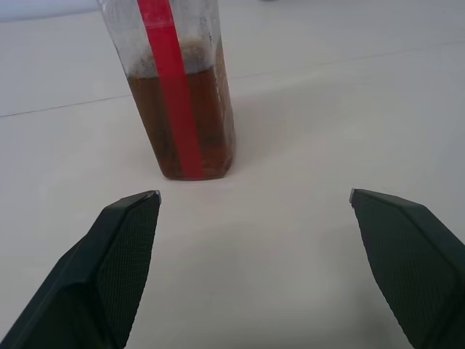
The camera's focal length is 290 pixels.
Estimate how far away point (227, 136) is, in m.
0.164
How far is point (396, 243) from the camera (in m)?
0.075
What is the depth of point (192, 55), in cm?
12.9
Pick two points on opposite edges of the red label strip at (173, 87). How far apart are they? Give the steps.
Real size ≈ 1.2 cm
Endpoints: (162, 91), (187, 84)
Size in pixels = √((187 − 162)² + (91 − 84)²) = 26 px
